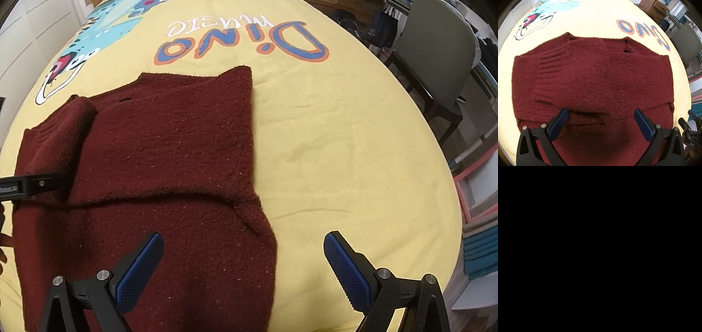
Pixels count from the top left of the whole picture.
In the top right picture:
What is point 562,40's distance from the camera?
0.130 m

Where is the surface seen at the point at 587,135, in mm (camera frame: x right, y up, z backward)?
(-21, -82, -110)

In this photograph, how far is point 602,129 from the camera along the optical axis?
11.7 cm

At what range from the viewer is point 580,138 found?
4.17 inches

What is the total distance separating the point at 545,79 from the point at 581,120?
93 millimetres

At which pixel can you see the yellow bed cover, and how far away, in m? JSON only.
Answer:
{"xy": [587, 23], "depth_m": 0.201}

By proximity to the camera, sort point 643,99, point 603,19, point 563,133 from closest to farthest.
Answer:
point 563,133 → point 643,99 → point 603,19

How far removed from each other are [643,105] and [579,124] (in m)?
0.133

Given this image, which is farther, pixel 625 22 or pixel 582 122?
pixel 625 22

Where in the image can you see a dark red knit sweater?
(594, 79)

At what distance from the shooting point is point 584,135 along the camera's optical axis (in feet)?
0.357

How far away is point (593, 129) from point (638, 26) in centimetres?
41.1

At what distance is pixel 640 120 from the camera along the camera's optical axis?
8.6 cm

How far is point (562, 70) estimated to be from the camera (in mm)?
116

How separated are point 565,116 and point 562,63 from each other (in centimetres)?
8.8

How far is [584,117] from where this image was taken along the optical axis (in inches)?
4.50

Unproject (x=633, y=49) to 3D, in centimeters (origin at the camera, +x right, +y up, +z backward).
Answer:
(9.0, 9.8, -17.9)

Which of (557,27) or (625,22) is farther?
(625,22)

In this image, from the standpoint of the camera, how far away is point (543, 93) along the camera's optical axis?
0.103m
